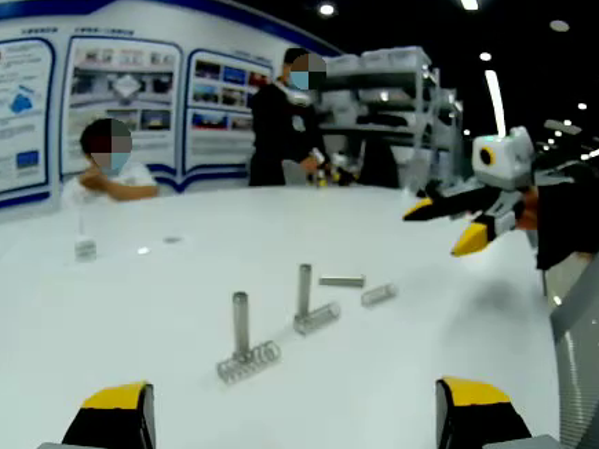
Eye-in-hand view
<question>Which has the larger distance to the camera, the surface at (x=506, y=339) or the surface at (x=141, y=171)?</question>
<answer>The surface at (x=141, y=171)</answer>
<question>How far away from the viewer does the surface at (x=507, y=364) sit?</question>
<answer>20 cm</answer>
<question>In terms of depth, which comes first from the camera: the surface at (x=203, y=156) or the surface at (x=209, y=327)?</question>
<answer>The surface at (x=209, y=327)</answer>
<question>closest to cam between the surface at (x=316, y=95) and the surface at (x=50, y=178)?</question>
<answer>The surface at (x=50, y=178)</answer>
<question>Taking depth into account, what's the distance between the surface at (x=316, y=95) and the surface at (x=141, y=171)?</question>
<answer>227 cm</answer>
